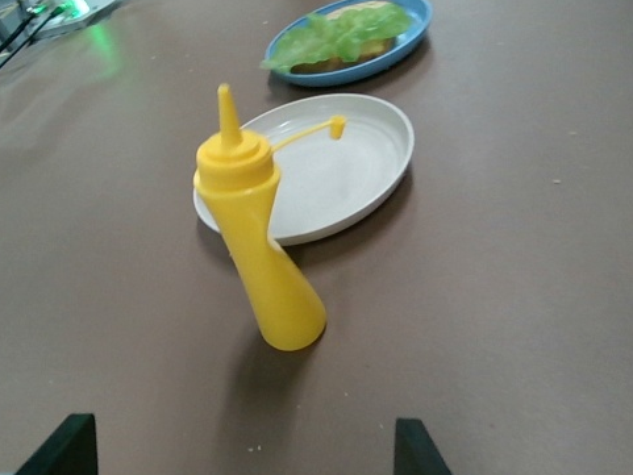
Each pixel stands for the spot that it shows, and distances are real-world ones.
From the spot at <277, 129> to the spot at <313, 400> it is 29.8 cm.
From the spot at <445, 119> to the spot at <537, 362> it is 25.7 cm.
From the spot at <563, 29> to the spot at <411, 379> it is 41.6 cm.
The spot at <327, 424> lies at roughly 29.4 cm from the camera.
